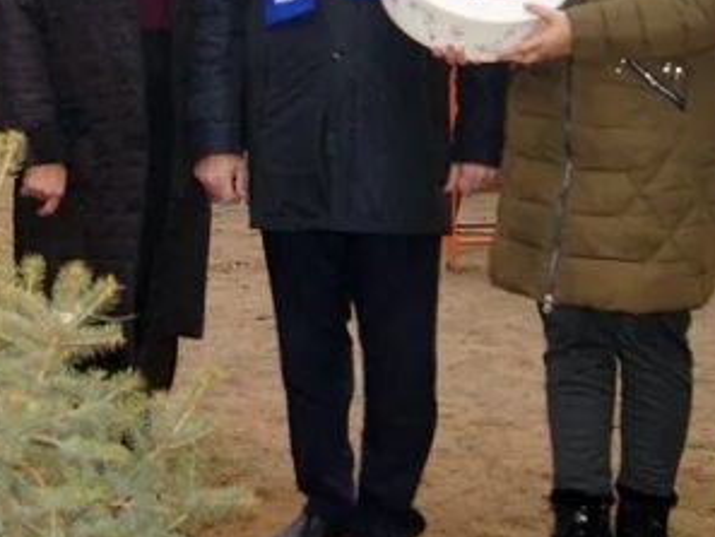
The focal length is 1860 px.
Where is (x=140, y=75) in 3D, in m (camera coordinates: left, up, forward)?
(0.58, 0.51, 4.92)

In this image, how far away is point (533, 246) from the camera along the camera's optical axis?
4826mm

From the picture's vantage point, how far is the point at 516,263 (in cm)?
486

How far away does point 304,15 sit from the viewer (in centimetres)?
480

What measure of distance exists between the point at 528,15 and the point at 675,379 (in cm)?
108

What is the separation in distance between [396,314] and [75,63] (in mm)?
1078

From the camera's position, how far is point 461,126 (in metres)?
4.97

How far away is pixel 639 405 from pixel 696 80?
2.79ft

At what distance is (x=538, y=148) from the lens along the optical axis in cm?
482

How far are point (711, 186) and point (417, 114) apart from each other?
0.75m

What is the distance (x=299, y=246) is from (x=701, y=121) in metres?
1.08

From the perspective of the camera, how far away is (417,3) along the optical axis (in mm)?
4432

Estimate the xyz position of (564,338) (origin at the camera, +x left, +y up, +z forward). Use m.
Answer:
(-0.53, -0.18, 4.94)

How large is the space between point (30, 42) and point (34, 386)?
78.8 inches

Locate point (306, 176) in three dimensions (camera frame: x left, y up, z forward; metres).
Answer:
(0.13, 0.24, 4.84)

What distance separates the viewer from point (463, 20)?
440 centimetres

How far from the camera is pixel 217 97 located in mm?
4929

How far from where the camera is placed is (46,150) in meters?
4.86
